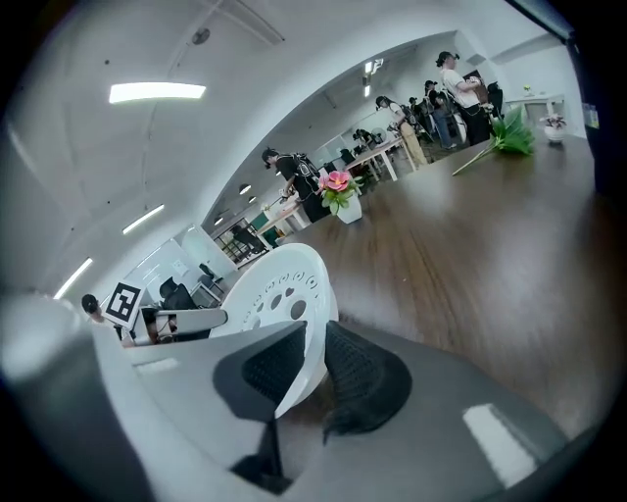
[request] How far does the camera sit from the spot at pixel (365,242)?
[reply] 302 millimeters
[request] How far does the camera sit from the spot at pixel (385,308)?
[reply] 165 millimeters
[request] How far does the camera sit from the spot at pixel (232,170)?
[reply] 2924 millimeters
